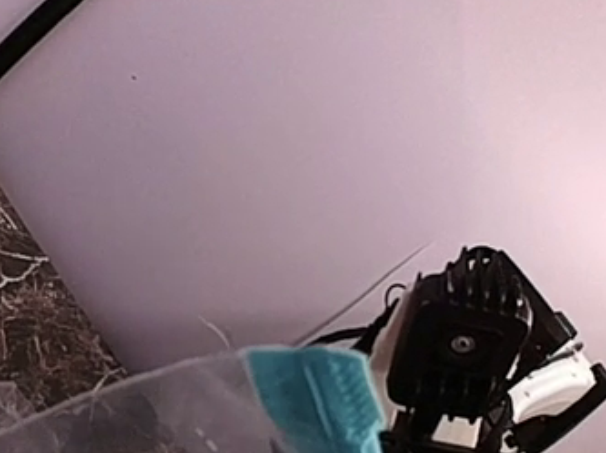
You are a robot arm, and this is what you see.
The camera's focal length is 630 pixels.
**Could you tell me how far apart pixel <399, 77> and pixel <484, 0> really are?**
0.166 m

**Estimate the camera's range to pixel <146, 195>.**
0.836 m

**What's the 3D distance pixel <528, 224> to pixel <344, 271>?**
0.248 m

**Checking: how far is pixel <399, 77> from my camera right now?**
0.803 m

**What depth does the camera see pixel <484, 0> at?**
0.794 m

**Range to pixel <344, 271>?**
0.802 m

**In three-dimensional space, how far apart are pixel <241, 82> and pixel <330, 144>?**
0.147 m

